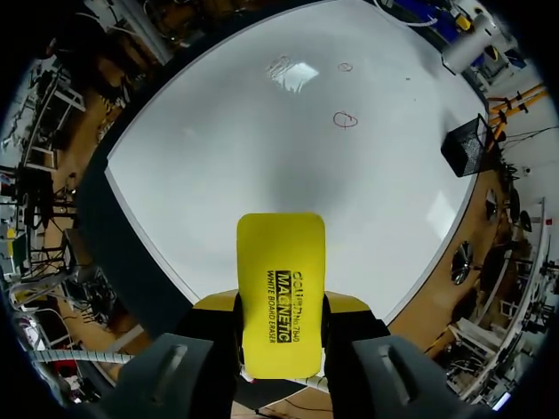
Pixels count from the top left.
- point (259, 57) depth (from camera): 0.254m
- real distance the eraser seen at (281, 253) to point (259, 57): 0.337m
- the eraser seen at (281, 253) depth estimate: 0.097m
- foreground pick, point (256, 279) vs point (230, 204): point (256, 279)
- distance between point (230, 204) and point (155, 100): 0.269m
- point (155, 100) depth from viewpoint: 0.257m
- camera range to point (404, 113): 0.241m
